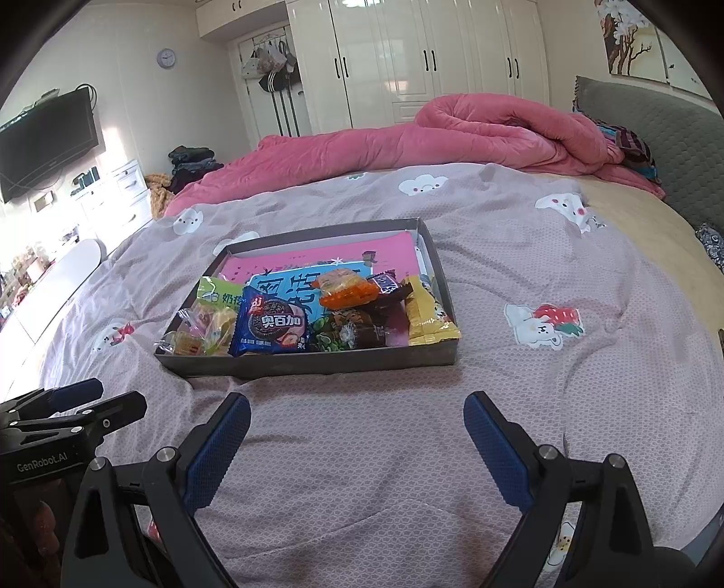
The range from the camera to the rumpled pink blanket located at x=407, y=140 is 0.667 m.
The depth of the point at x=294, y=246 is 0.393 m.
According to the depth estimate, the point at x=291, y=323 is 0.229 m from the camera.
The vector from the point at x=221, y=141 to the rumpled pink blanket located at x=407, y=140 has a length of 2.667 m.
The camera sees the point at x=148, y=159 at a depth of 1.420 m.
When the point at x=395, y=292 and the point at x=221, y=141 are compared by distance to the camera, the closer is the point at x=395, y=292.
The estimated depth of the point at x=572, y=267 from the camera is 0.265 m.
